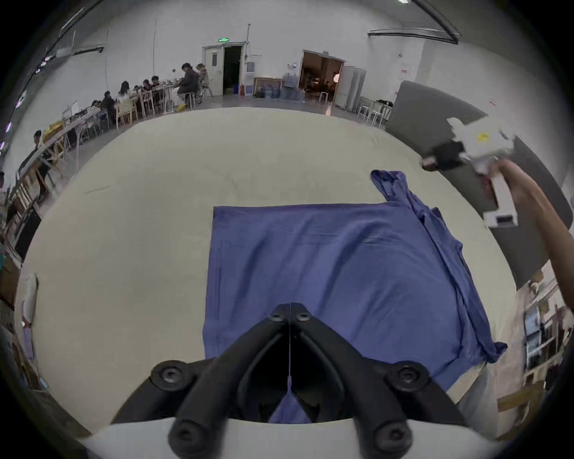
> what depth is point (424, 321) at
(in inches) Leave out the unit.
7.2
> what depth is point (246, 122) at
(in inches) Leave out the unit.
24.9
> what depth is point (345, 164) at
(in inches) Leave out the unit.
18.4
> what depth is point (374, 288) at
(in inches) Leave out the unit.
8.6
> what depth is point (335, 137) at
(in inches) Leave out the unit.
25.2
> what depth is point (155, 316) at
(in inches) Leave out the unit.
5.9
